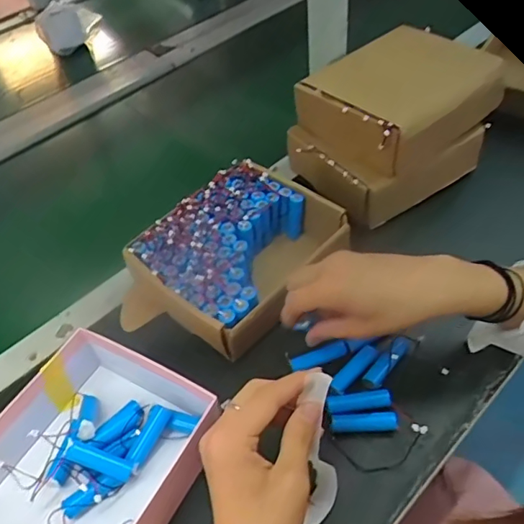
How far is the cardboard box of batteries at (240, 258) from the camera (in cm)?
50.0
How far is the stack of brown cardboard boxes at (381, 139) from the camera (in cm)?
54.9
